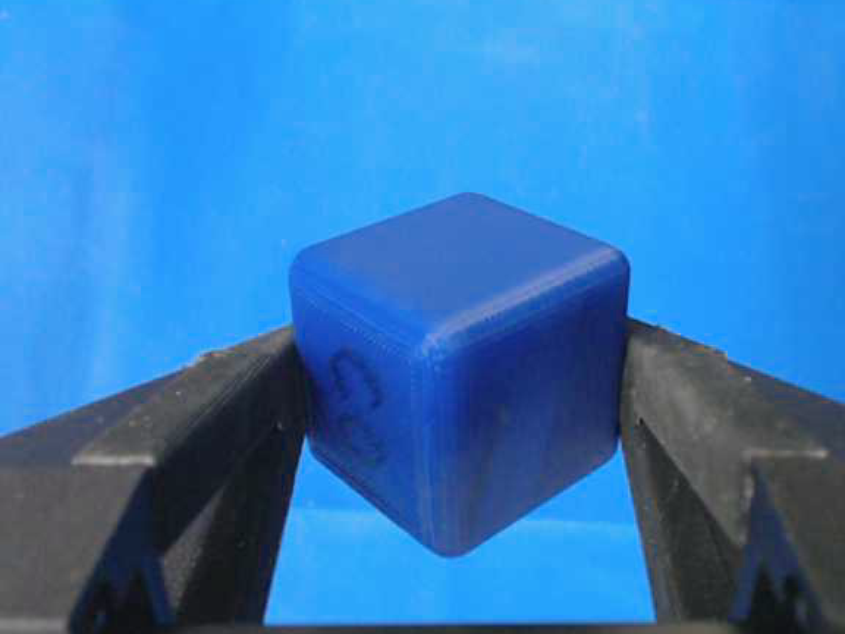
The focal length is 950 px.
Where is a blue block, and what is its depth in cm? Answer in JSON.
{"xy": [461, 322], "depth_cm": 12.3}
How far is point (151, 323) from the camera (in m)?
0.39
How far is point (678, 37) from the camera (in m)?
0.46
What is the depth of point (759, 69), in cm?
46.2
